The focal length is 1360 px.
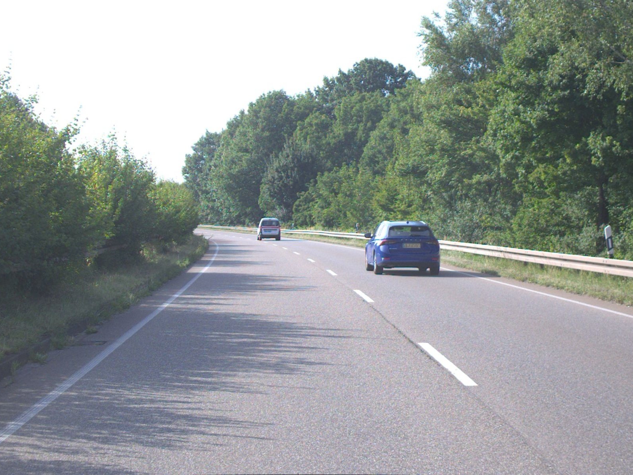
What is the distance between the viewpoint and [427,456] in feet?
28.7

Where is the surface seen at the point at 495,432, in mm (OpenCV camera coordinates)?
(1284, 1389, 9777)

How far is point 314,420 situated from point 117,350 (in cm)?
554

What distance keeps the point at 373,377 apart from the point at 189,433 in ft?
12.0

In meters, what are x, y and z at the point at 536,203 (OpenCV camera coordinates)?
(8.71, -1.33, 53.80)

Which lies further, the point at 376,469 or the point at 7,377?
the point at 7,377

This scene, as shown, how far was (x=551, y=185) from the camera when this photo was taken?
50147 mm

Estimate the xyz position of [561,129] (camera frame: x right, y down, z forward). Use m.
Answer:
(6.88, -3.02, 38.16)

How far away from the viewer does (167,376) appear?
42.7ft

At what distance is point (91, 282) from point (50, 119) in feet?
17.8

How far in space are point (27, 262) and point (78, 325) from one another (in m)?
1.21

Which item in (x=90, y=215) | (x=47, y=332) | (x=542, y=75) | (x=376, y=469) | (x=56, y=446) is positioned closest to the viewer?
(x=376, y=469)

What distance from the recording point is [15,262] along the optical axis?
15042 millimetres

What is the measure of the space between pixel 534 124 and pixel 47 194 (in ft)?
73.6

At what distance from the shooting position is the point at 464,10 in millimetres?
60667

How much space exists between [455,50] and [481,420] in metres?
48.7

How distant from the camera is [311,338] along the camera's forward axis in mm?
17104

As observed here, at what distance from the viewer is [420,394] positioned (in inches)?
461

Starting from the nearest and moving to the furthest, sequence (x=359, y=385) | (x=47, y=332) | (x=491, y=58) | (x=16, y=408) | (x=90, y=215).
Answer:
(x=16, y=408) < (x=359, y=385) < (x=47, y=332) < (x=90, y=215) < (x=491, y=58)

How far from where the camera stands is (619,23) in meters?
36.1

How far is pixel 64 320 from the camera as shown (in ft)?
55.4

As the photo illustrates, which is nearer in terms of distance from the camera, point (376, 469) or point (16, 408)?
point (376, 469)

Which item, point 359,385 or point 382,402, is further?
point 359,385
